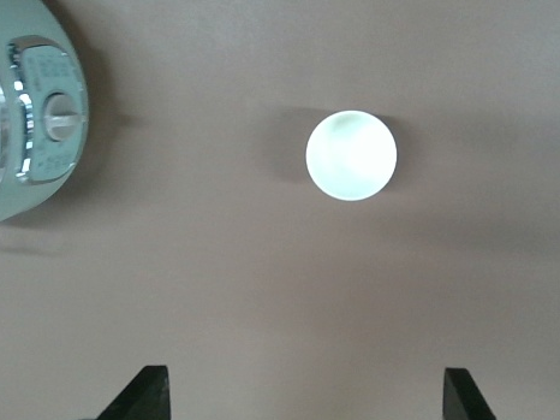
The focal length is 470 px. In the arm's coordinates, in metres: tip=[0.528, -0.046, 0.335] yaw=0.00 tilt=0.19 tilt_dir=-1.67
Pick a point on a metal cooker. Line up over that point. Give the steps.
Metal cooker: pixel (21, 151)
Spot straight below the gripper: (331, 186)
Error right in the image ≈ -0.238 m
Error up in the image ≈ 0.060 m
Image right, in the arm's axes = (cos(yaw), sin(yaw)) = (cos(0.00), sin(0.00)) = (1.000, 0.000)
Image up, in the arm's axes = (-sin(yaw), cos(yaw)) = (0.000, 1.000)
Move = error right · image right + error up · image up = -0.238 · (1.000, 0.000) + 0.060 · (0.000, 1.000) = (-0.238, 0.060) m
New position = tip + move = (0.528, -0.046) + (-0.238, 0.060) = (0.290, 0.014) m
Length of the move = √((-0.238)² + 0.060²) = 0.245 m
Lined up to begin with (within 0.02 m)? 0.245 ≥ 0.02, so no
